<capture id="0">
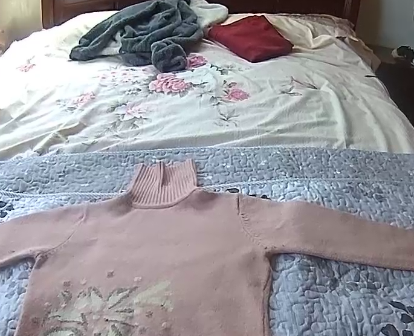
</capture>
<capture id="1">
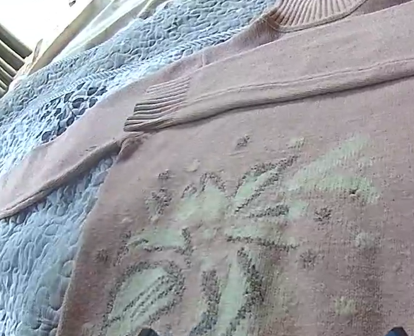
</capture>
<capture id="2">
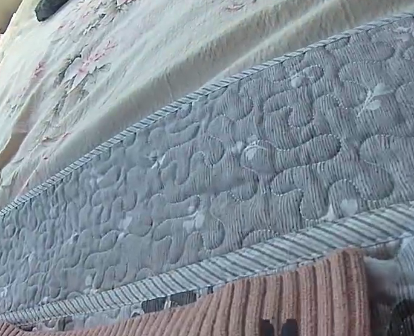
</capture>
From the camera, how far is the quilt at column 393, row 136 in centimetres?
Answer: Close to 17.9 cm.
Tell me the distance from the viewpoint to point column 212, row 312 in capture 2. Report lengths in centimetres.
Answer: I'd say 17.8 cm.
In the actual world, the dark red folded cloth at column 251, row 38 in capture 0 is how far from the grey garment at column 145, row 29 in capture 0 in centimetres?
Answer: About 46.1 cm, straight-line.
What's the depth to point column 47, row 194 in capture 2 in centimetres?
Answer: Maybe 42.3 cm.
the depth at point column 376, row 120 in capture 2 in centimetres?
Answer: It's about 18.9 cm away.
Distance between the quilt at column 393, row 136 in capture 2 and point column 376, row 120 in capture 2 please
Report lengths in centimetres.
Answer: I'd say 1.5 cm.
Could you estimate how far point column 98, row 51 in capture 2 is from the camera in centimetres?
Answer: Looks like 58.0 cm.
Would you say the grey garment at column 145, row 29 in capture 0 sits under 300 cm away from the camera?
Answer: yes
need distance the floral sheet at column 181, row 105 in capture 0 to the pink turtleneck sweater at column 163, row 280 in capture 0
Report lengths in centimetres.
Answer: 70.6 cm or so.
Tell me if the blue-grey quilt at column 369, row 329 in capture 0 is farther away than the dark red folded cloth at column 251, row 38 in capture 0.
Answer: no
